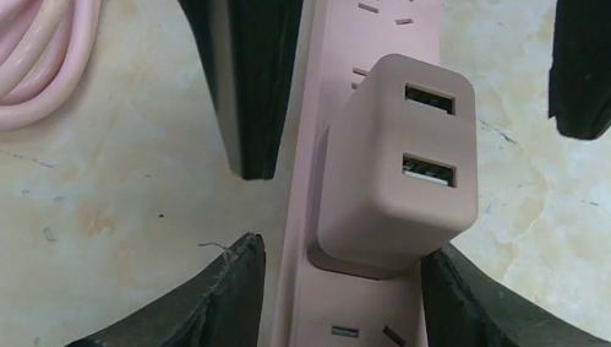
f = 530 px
Out of pixel (x=266, y=71) and pixel (x=223, y=168), which is closer in? Answer in a sentence. Pixel (x=266, y=71) is nearer.
Depth-wise, pixel (x=134, y=19) or pixel (x=271, y=211): which comes first? Tell me briefly. Pixel (x=271, y=211), by the look of it.
What is the depth value of pixel (x=61, y=220)? Answer in a sentence. It's about 18.5 cm away.
Depth to pixel (x=486, y=101), please. Answer in a sentence. It's 21.5 cm away.
Quick one: depth of pixel (x=332, y=90)? Tell me briefly. 16.6 cm from the camera.
Taking depth into account, what's the distance between pixel (x=134, y=19) and pixel (x=332, y=90)? Answer in a sentence. My estimate is 10.9 cm.
